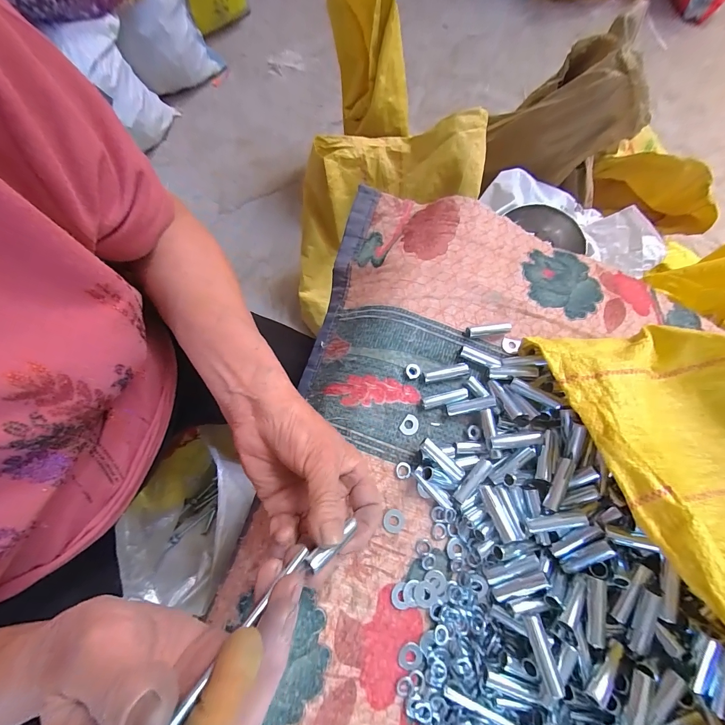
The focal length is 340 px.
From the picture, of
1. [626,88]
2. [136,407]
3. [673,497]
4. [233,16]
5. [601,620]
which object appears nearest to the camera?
[673,497]

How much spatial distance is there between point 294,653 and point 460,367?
26.2 centimetres

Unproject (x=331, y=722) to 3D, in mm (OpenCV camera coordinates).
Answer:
(-23, 263, 247)

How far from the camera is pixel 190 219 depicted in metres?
0.301

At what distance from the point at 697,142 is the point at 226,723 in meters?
1.712

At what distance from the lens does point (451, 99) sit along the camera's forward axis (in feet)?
3.284

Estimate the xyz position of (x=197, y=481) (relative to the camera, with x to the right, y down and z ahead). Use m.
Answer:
(-0.316, 0.228, 0.648)

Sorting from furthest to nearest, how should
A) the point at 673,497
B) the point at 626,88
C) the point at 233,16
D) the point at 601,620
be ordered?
1. the point at 233,16
2. the point at 626,88
3. the point at 601,620
4. the point at 673,497

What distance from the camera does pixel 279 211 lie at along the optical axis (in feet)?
2.902

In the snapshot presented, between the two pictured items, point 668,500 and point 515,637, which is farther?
point 515,637

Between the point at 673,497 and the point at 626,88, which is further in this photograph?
the point at 626,88

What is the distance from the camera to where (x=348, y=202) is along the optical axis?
2.221 feet

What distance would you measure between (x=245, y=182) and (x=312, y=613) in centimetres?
96.5

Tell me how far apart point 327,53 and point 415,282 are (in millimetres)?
928

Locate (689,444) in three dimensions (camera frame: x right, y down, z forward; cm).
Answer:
(25.2, 6.3, 26.0)

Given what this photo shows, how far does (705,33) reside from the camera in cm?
116.7

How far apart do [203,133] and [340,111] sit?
1.220 feet

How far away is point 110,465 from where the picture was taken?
295mm

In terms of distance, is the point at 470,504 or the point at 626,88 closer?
the point at 470,504

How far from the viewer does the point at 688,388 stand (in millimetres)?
280

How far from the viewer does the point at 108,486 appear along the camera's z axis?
297mm

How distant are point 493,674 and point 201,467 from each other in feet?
1.881

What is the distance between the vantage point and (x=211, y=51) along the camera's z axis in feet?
2.663
